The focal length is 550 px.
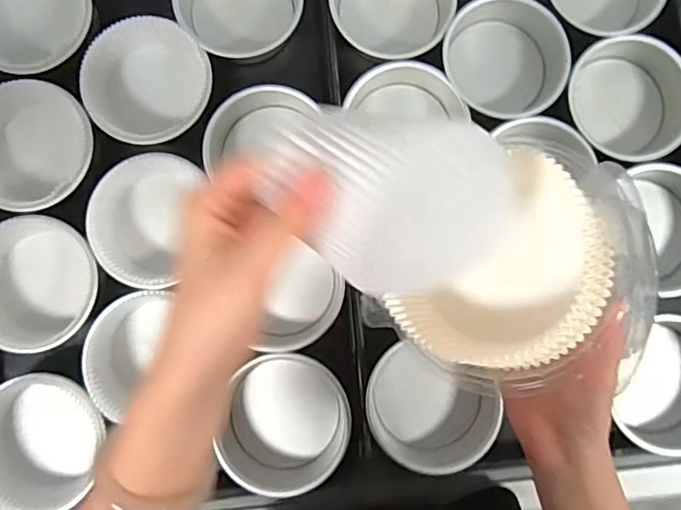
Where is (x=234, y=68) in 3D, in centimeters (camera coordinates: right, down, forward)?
(-11.8, -21.0, 59.4)

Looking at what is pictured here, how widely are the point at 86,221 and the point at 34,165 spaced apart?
0.10m

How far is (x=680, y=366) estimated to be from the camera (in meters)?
0.61

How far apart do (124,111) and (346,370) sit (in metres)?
0.38

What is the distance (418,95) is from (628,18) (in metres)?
0.27

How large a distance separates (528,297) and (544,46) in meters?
0.38

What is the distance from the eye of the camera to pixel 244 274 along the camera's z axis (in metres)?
0.26

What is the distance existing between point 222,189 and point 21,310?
0.47 meters

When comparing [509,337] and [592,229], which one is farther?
[509,337]

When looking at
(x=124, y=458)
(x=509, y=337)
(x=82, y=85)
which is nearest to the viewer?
(x=124, y=458)

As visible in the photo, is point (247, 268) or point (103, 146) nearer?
point (247, 268)

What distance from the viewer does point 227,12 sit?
61.2 centimetres

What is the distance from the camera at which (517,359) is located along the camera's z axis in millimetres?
362

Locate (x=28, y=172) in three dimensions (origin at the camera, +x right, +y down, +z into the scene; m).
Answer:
(-0.350, -0.094, 0.613)

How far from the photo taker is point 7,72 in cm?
57.7

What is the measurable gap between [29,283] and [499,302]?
20.22 inches

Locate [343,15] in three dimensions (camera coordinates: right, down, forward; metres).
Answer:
(0.004, -0.280, 0.614)

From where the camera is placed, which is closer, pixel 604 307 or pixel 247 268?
pixel 247 268

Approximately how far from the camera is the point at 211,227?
0.26 meters

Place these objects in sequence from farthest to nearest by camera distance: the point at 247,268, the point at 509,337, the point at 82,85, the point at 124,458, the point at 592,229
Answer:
the point at 82,85, the point at 509,337, the point at 592,229, the point at 124,458, the point at 247,268

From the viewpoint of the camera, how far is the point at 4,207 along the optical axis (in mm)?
572

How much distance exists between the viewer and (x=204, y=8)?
0.61m

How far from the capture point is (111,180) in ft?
1.90
